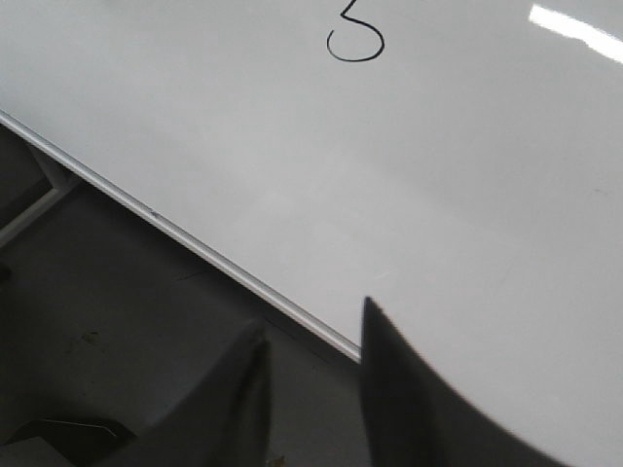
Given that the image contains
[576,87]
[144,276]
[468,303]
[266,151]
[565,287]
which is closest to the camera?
[576,87]

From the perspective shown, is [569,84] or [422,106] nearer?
[569,84]

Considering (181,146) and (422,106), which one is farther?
(181,146)

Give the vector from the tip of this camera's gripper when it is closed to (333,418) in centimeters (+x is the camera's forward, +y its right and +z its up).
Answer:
(101.1, 5.5, -42.8)

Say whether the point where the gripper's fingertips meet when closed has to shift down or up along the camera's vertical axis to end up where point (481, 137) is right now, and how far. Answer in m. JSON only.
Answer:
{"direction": "up", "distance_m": 0.099}

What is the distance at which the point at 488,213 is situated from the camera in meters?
0.40

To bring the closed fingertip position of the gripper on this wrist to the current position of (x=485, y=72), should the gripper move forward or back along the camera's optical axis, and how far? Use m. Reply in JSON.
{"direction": "forward", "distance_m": 0.247}

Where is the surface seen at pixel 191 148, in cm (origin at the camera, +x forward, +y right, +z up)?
(50.8, -12.4, 7.8)

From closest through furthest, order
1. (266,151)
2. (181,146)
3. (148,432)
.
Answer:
(148,432) < (266,151) < (181,146)

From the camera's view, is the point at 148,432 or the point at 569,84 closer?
the point at 148,432

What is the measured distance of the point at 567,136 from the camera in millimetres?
353

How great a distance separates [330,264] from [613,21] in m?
0.30

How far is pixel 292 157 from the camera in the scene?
45.8 centimetres

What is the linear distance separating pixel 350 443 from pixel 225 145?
2.846 ft

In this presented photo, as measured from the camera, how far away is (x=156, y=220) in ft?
1.83

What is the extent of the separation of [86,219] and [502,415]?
1197 millimetres

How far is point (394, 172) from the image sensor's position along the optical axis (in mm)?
418

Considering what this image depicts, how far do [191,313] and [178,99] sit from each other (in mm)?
827

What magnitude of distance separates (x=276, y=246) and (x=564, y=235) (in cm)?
26.3

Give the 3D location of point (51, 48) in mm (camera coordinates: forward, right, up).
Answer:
(549, -292, 198)

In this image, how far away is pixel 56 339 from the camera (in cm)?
117.2

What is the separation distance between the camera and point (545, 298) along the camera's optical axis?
39.6 cm

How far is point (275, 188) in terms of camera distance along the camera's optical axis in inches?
18.80

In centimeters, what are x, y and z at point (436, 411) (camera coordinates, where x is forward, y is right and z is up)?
(7.3, 1.9, -2.9)

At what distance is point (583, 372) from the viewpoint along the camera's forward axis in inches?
15.83

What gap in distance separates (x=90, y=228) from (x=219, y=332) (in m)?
0.47

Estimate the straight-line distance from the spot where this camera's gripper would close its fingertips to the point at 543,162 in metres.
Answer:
0.31
